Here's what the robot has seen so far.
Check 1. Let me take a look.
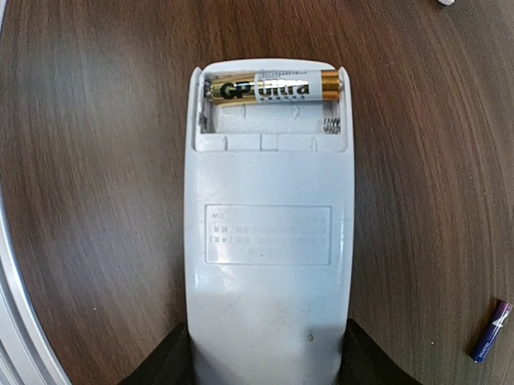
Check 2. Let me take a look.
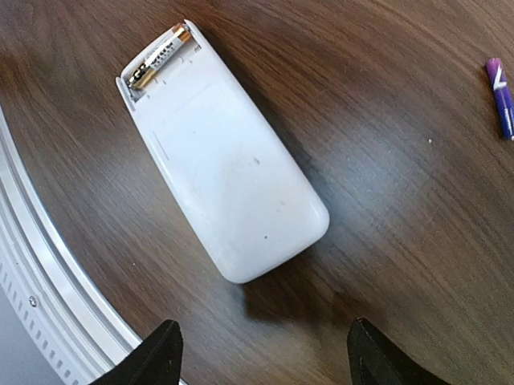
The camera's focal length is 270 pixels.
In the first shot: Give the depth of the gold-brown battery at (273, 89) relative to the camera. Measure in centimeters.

8.2 centimeters

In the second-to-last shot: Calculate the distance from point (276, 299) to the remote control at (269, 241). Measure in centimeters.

1.9 centimeters

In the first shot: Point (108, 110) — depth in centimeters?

9.4 centimeters

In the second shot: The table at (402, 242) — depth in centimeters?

11.6 centimeters

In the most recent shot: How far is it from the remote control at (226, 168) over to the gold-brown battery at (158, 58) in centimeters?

7.2 centimeters

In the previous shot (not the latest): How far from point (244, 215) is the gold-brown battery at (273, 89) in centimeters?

4.0 centimeters

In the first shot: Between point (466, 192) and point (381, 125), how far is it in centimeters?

6.2 centimeters

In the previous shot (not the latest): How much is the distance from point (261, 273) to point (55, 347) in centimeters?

11.6 centimeters

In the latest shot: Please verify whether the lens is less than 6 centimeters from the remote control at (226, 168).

No

